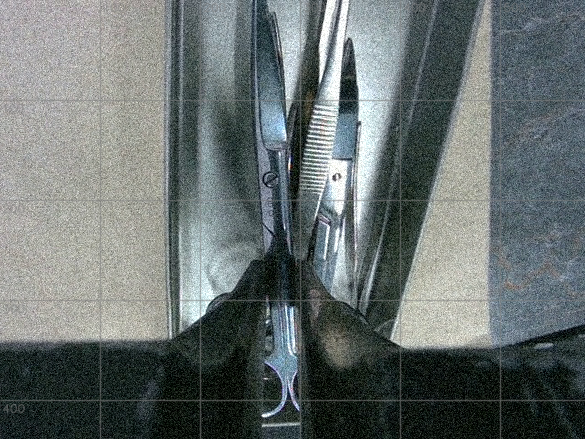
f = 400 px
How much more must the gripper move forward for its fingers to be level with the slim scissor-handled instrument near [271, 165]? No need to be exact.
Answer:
1 inch ahead.
